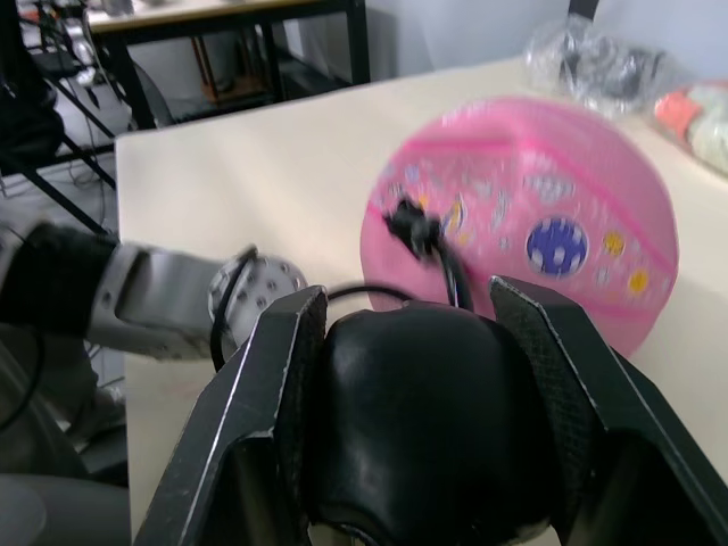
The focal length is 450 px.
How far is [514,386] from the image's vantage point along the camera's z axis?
7.2cm

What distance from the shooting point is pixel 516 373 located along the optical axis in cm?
7.5

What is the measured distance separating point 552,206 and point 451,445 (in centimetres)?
16.4

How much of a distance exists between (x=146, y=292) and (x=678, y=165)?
0.564 meters

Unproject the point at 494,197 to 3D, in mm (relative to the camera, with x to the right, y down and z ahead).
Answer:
(63, -34, 207)

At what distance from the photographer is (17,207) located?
23.7cm

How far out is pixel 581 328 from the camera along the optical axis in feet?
0.224

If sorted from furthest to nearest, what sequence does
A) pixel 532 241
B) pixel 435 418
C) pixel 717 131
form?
pixel 717 131 > pixel 532 241 > pixel 435 418

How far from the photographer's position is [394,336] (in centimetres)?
7.9

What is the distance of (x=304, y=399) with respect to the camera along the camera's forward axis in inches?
2.79

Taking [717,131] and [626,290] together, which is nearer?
[626,290]

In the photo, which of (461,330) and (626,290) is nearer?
(461,330)

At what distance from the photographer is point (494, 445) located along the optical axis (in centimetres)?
6.6

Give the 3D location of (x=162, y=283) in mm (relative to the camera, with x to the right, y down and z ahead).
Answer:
(-117, 8, 262)

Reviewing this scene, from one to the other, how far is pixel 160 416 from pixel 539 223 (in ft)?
0.846

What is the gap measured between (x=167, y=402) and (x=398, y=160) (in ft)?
0.718

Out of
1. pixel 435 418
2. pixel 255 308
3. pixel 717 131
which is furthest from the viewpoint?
pixel 717 131

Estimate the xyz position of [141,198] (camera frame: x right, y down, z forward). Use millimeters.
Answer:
(-257, -85, 521)

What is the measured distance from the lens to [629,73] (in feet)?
1.931

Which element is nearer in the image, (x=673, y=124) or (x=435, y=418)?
(x=435, y=418)

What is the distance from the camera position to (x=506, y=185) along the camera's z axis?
20.7cm

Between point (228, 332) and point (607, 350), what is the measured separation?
8.62 inches

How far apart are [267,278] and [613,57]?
61.1 cm
